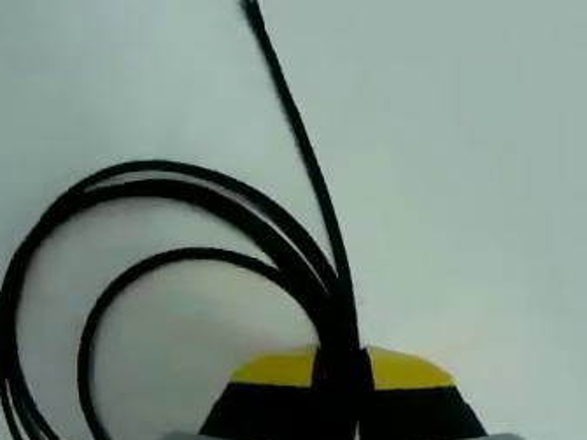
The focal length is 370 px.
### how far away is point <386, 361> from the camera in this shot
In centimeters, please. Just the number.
10.2

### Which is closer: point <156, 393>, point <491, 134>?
point <156, 393>

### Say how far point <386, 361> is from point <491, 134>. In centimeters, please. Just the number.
11.7

